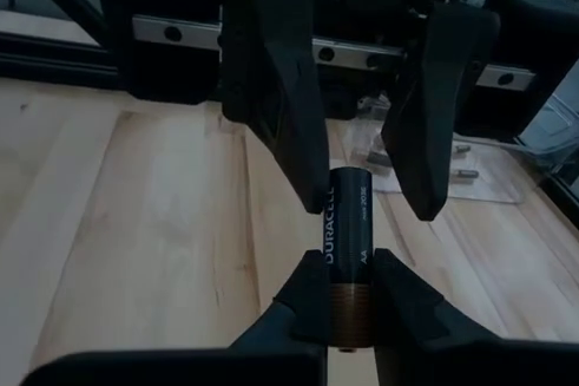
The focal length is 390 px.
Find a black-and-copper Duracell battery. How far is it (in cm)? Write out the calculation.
Position in the image: (347, 222)
Edges: (347, 168), (347, 348)
Apparent size = 348 - 168 = 180 px
Physical size ≈ 4.8 cm
Distance = focal length × physical size / apparent size = 390 × 4.8 / 180 = 10.4 cm
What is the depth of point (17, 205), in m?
0.301
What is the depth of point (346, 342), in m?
0.096
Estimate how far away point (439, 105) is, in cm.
12.6
